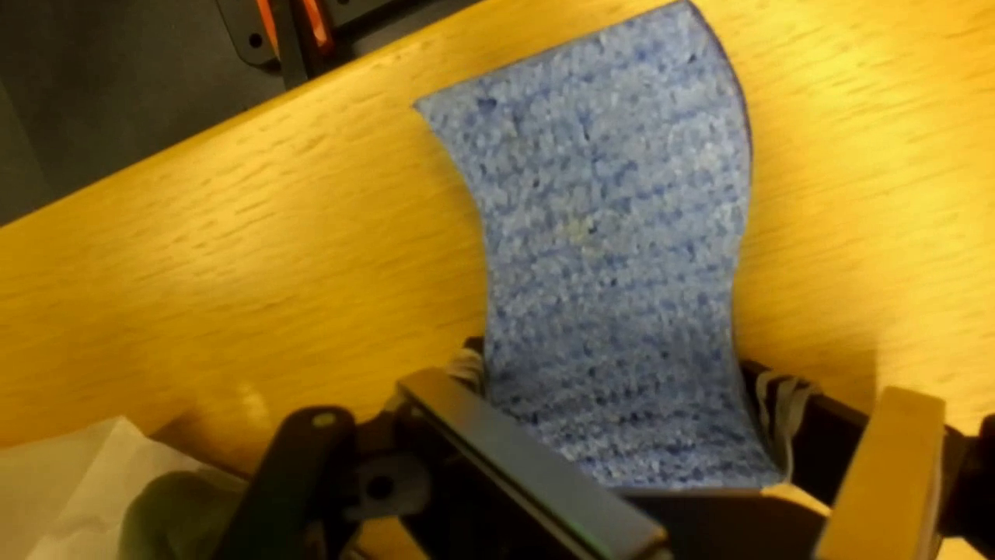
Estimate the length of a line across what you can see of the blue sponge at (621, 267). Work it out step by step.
True size ≈ 6.1 cm
Edges: (487, 301), (742, 238)
Size in pixels = √((742 - 487)² + (301 - 238)²) = 263 px
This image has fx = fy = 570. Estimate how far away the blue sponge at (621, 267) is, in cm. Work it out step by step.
Distance = focal length × true size / size in pixels = 570 × 6.1 / 263 = 13.2 cm
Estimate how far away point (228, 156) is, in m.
0.164
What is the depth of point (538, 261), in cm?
13.7
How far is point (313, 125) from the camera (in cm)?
15.9
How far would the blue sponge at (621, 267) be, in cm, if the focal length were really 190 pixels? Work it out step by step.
Distance = focal length × true size / size in pixels = 190 × 6.1 / 263 = 4.4 cm
